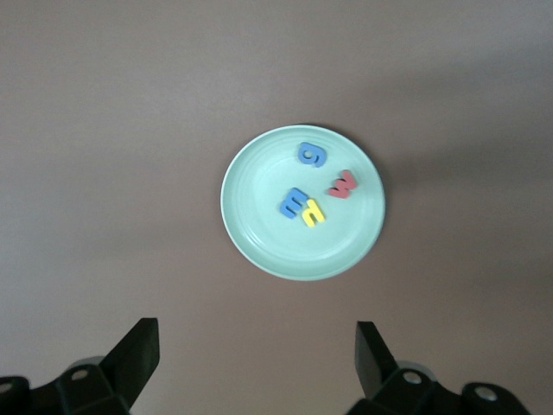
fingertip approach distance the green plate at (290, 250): 28.6 cm.
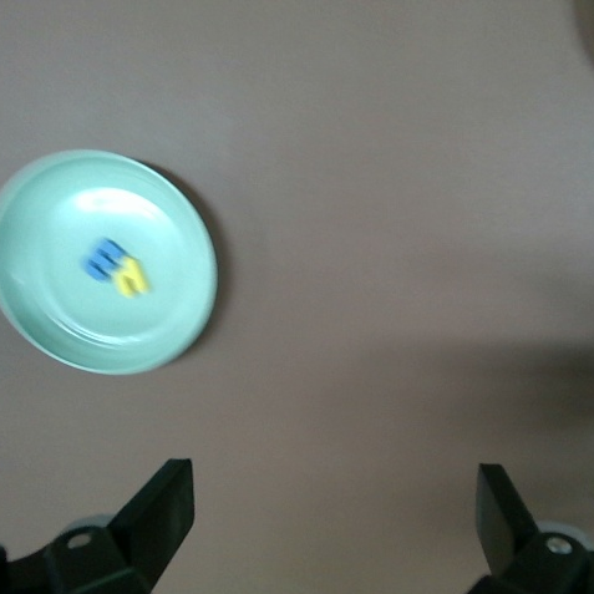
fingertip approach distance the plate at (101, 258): 28.4 cm.
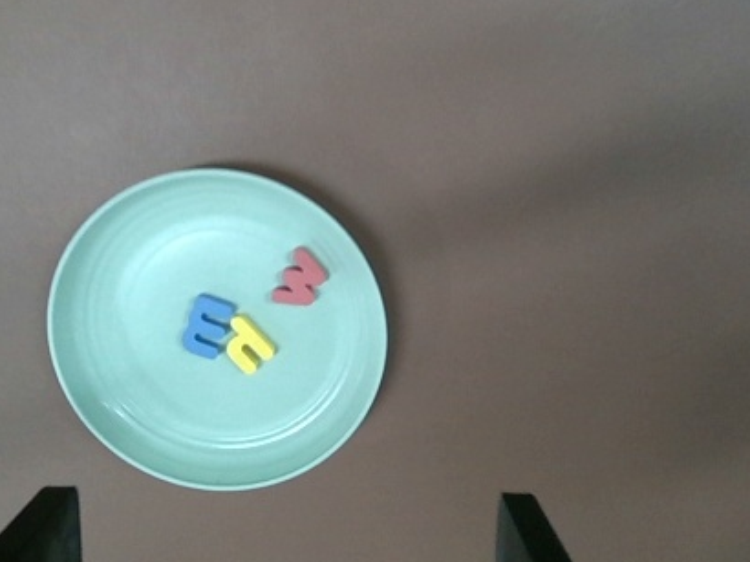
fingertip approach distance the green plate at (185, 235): 26.2 cm.
